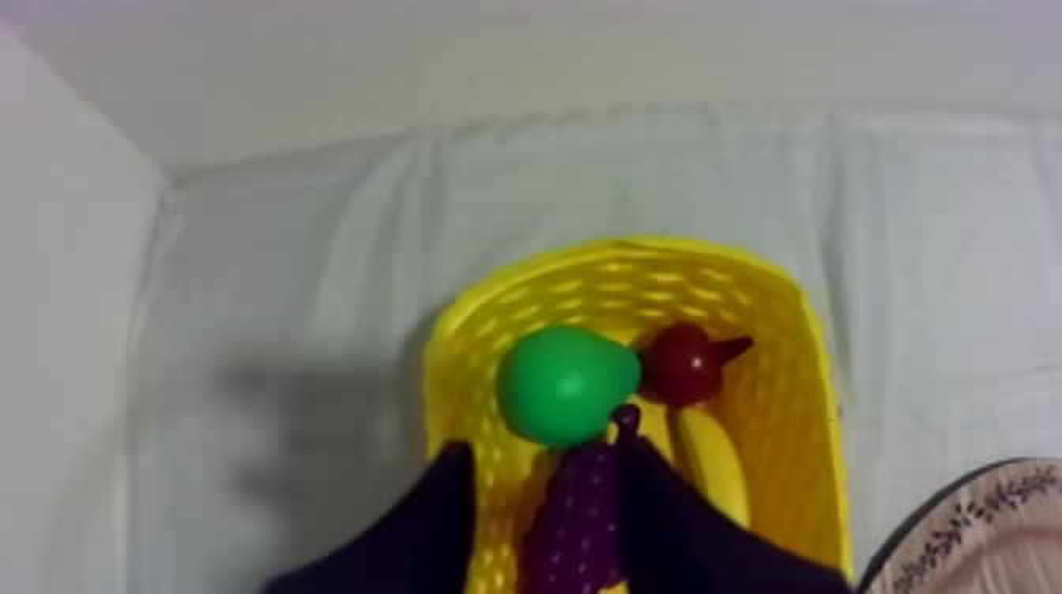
Before I do anything, I need to know how wide the green fruit is.
1. 0.14 metres
2. 0.10 metres
3. 0.07 metres
3.
Can you measure the yellow basket near <613, 285> to the green fruit near <569, 372>?
1. 0.10 metres
2. 0.01 metres
3. 0.03 metres
4. 0.05 metres
4.
